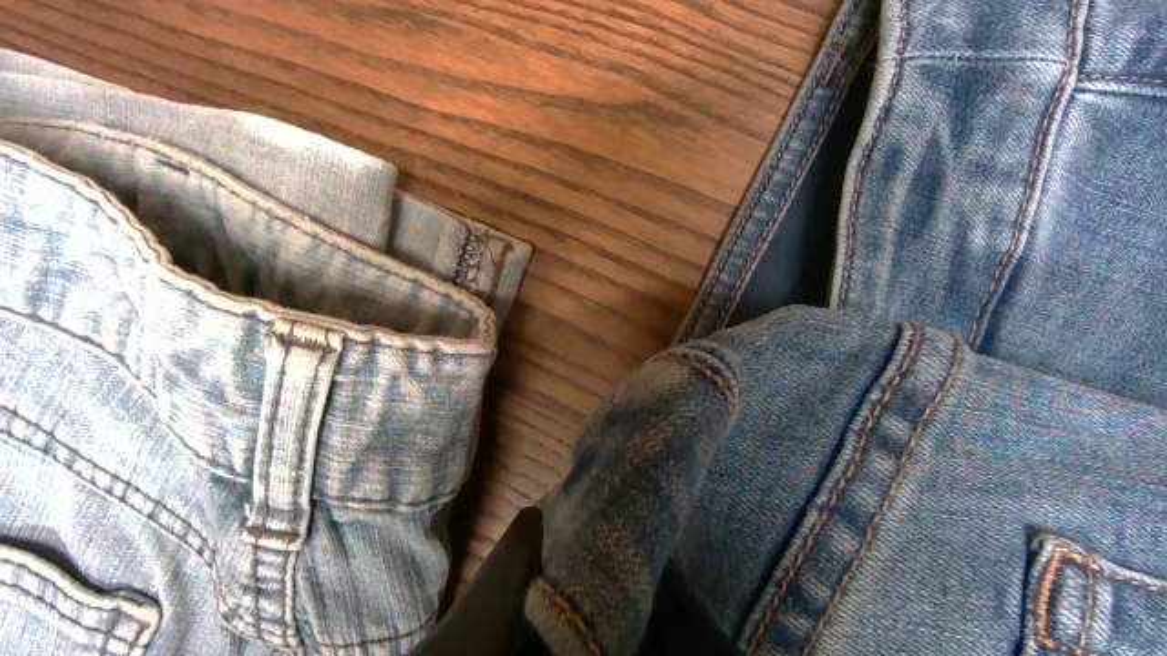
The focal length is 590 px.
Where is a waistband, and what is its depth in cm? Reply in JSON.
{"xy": [95, 288], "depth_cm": 13.5}
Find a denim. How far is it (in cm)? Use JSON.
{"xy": [245, 367], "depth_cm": 11.3}
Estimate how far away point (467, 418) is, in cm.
12.7
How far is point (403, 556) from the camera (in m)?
0.137
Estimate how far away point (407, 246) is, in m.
0.158
